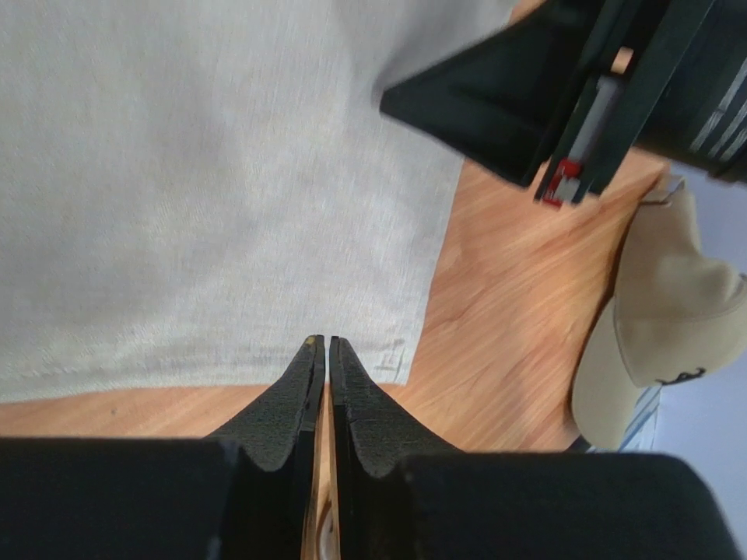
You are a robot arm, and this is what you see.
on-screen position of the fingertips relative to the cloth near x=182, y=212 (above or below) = below
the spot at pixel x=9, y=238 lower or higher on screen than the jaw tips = higher
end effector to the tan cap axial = 18 centimeters
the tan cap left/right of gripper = right
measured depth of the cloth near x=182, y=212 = 20 centimeters
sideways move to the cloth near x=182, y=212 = left: 6 centimeters
